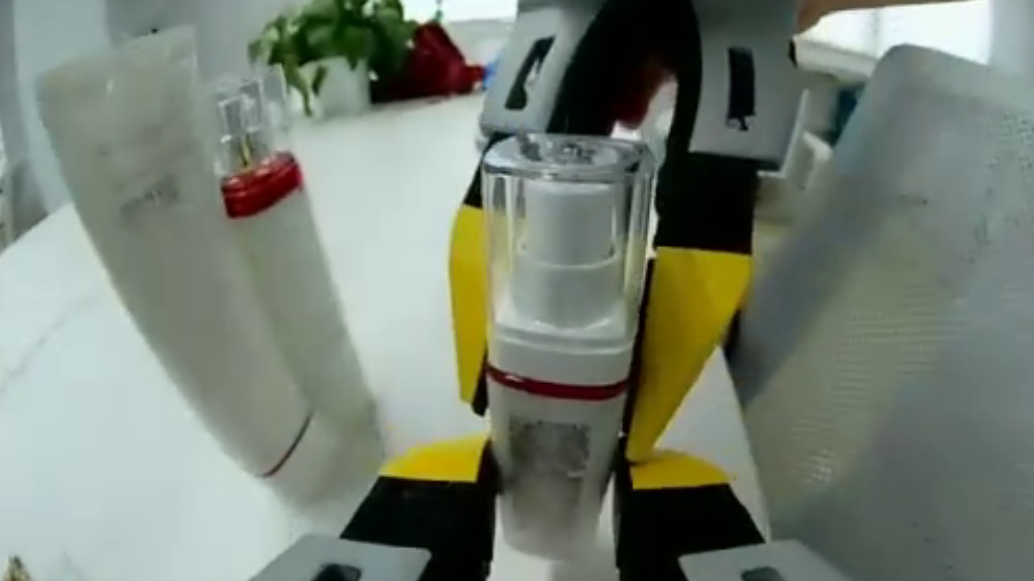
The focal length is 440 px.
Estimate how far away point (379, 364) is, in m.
0.234
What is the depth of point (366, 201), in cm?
44.3
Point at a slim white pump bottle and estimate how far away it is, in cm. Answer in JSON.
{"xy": [293, 289], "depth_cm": 15.3}
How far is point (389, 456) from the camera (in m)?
0.180
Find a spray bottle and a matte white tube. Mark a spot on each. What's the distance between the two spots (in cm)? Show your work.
Spray bottle: at (552, 373), depth ≈ 8.0 cm
Matte white tube: at (178, 268), depth ≈ 9.8 cm
Difference across the image ≈ 11.1 cm
Depth difference = 9.8 - 8.0 = 1.8 cm
Straight-line distance = √(difference across the image² + depth difference²) = √(11.1² + 1.8²) = 11.2 cm
